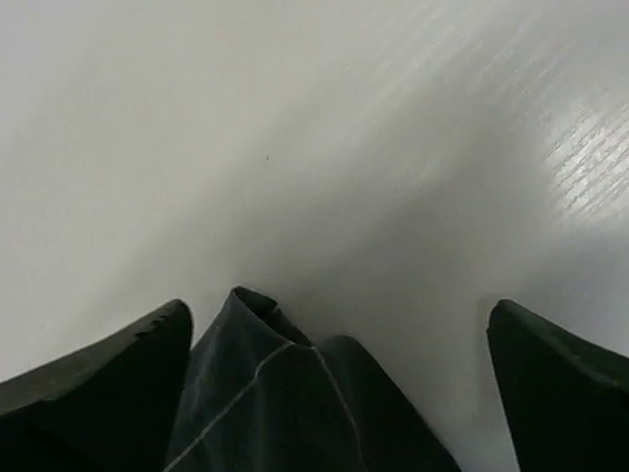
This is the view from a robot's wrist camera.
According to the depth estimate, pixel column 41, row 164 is 0.196 m from the camera.
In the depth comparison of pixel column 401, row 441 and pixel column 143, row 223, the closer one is pixel column 401, row 441.
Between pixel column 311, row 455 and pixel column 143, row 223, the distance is 0.096 m.
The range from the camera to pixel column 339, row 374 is 0.158 m.
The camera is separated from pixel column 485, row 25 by 0.140 m.
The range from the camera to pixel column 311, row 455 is 0.151 m.
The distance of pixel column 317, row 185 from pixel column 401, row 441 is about 0.084 m.
